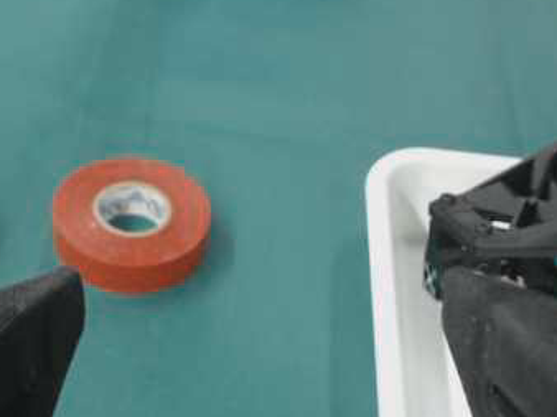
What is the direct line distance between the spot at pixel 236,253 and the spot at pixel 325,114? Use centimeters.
12.4 centimeters
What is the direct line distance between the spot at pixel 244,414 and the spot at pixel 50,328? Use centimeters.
31.0 centimeters
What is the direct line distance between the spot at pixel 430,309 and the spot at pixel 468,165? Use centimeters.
7.4 centimeters
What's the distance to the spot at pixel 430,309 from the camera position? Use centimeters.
49.4 centimeters
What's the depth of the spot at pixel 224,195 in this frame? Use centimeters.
53.7 centimeters
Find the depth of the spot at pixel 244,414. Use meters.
0.439 meters
